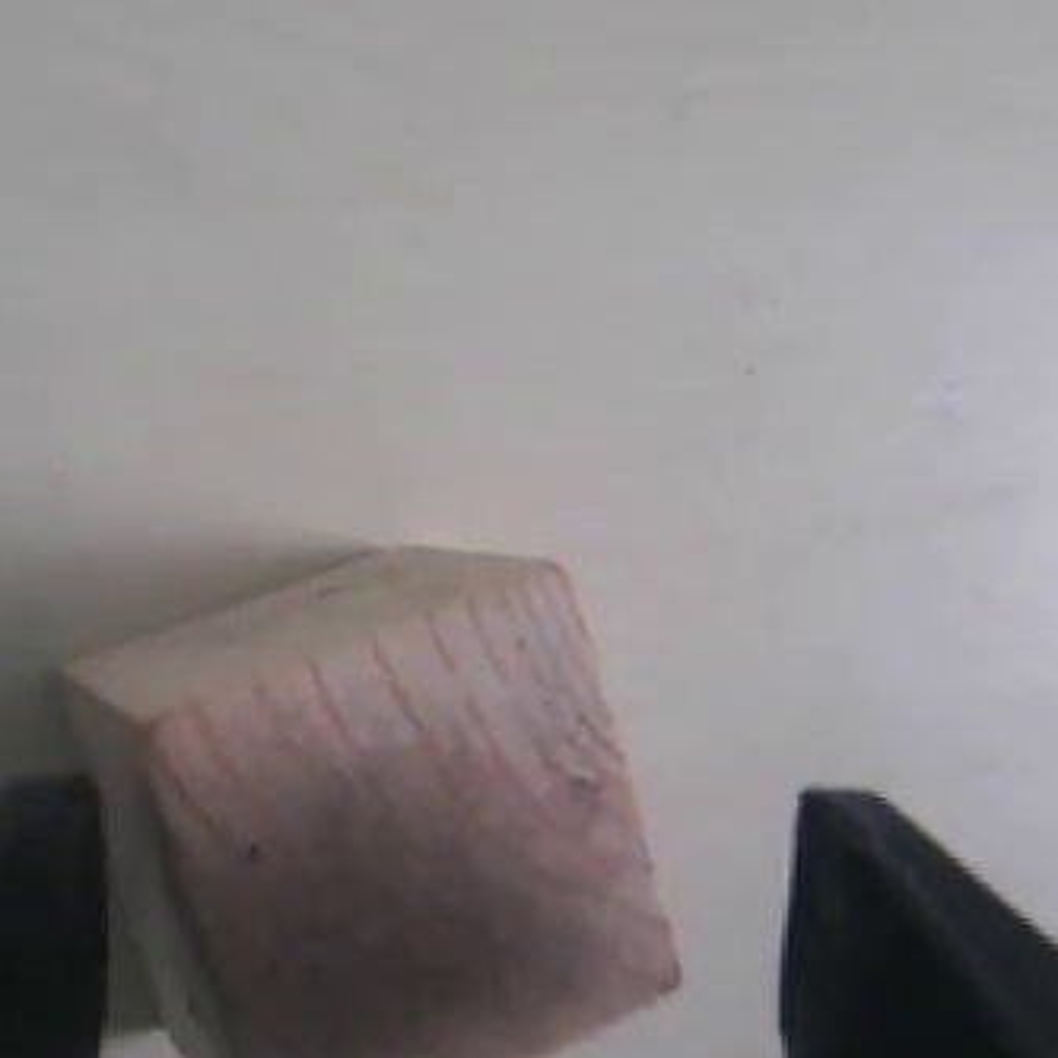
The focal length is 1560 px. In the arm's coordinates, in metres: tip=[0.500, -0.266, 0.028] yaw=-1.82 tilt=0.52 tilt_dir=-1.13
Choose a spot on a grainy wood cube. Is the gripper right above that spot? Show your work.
Grainy wood cube: pixel (379, 840)
Where the gripper would land: (432, 873)
Gap right in the picture ≈ -0.004 m
Gap up in the picture ≈ 0.003 m
Picture right, in the arm's axes = (cos(yaw), sin(yaw)) = (cos(-1.82), sin(-1.82)) = (-0.247, -0.969)
Picture up, in the arm's axes = (-sin(yaw), cos(yaw)) = (0.969, -0.247)
Move = gap right · picture right + gap up · picture up = -0.004 · (-0.247, -0.969) + 0.003 · (0.969, -0.247) = (0.004, 0.003) m
Target = tip + move = (0.500, -0.266) + (0.004, 0.003) = (0.504, -0.263) m
Distance to move = √(0.004² + 0.003²) = 0.005 m
Lined up (within 0.02 m)? 0.005 < 0.02, so yes
